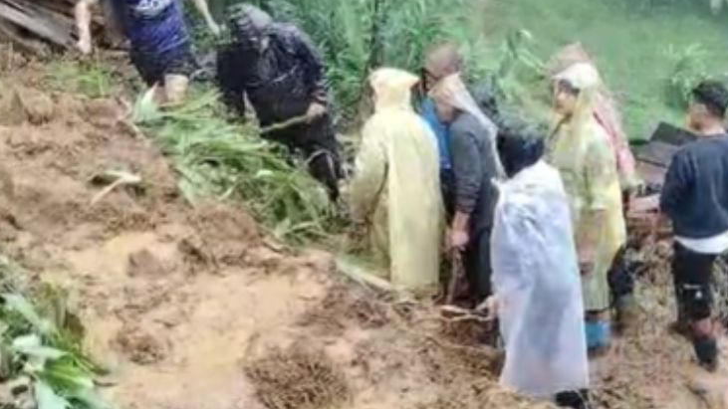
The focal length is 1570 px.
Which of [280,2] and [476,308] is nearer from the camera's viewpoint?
[476,308]

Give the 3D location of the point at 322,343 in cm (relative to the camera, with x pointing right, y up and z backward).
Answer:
(-18, -59, -670)

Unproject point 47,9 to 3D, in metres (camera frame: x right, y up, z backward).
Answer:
(-1.96, 1.21, -9.96)

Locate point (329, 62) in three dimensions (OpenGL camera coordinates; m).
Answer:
(-0.30, 1.24, -13.75)

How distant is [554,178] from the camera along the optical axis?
6658mm

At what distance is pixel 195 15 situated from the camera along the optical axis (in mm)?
11361

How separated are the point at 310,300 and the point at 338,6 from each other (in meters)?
7.63

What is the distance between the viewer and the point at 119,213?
24.2ft

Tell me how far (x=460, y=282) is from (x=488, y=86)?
4.96 ft

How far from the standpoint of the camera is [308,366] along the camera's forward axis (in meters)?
6.44

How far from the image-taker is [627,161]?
7839mm

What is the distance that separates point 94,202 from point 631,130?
37.1 feet

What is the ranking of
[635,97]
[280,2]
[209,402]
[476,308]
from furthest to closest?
[635,97], [280,2], [476,308], [209,402]

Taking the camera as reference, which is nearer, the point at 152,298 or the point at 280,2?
the point at 152,298

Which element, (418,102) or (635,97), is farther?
(635,97)

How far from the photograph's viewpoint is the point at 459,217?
7.21m

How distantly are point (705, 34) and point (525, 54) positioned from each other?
20.7ft

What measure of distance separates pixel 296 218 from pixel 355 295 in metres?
1.32

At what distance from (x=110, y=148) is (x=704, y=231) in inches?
117

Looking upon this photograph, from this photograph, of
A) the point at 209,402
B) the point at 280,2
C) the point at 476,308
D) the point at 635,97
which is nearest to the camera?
the point at 209,402

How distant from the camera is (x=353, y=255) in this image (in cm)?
795

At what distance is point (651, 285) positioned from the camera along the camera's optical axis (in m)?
8.42

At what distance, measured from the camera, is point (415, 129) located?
7.29 m
